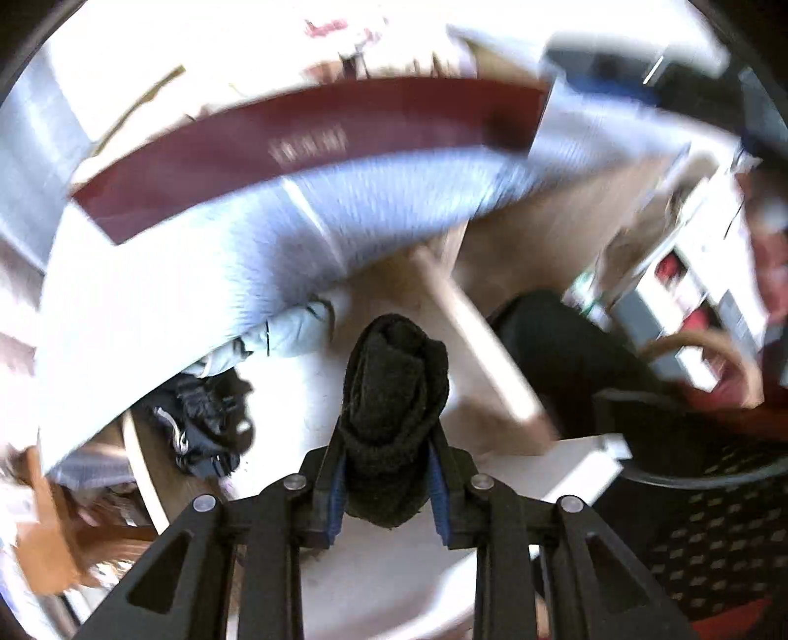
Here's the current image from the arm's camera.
Q1. What width must the gripper clear to close on the black garment located at (395, 392)?
A1. 3.3cm

